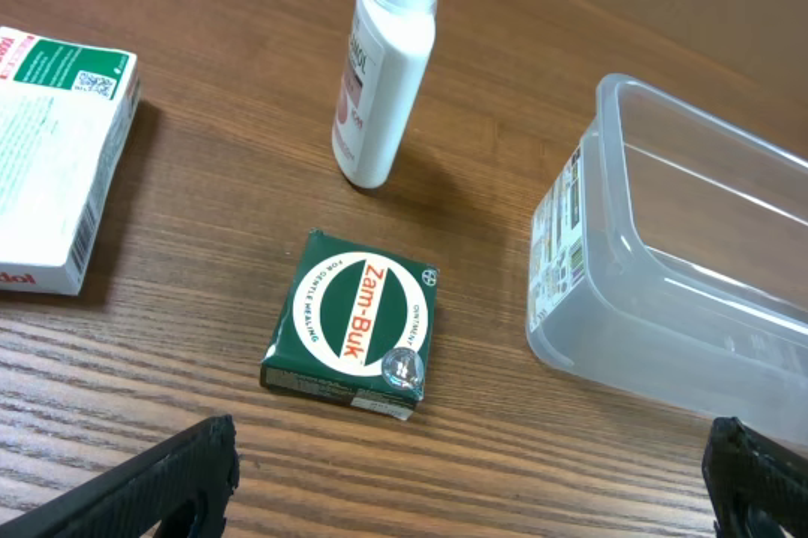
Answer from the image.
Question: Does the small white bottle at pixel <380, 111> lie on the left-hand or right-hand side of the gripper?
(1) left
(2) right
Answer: (1) left

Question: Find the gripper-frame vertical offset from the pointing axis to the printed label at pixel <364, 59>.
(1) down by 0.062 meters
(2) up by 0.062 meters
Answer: (2) up by 0.062 meters

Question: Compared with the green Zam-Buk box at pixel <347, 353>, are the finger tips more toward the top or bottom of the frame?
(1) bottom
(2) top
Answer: (1) bottom

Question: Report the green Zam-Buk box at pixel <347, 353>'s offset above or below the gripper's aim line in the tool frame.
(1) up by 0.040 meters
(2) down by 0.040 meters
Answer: (2) down by 0.040 meters

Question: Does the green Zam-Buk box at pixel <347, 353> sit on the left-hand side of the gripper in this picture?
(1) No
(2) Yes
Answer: (2) Yes

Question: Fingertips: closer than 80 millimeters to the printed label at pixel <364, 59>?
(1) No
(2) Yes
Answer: (1) No

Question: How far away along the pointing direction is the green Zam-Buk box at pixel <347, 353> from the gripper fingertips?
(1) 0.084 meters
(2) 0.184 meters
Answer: (1) 0.084 meters

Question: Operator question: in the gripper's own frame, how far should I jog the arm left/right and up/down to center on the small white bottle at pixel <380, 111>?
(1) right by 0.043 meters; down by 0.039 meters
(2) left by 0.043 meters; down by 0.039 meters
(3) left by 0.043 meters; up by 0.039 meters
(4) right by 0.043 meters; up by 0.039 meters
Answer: (3) left by 0.043 meters; up by 0.039 meters

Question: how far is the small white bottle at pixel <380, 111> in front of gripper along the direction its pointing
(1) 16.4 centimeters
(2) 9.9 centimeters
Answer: (1) 16.4 centimeters

